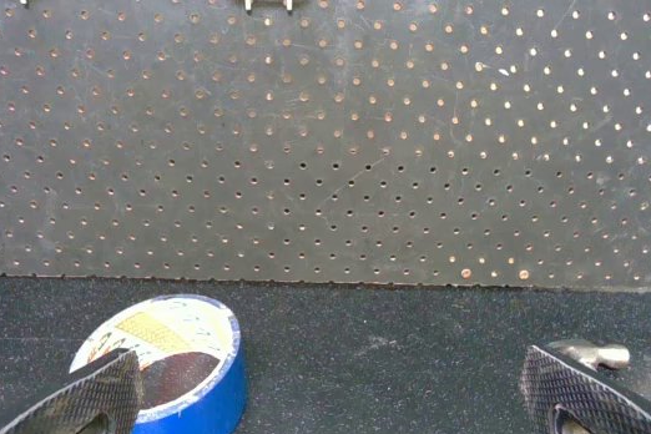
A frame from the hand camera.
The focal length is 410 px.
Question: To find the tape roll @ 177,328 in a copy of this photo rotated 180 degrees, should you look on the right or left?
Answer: right

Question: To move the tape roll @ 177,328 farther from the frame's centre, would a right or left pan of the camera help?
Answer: right

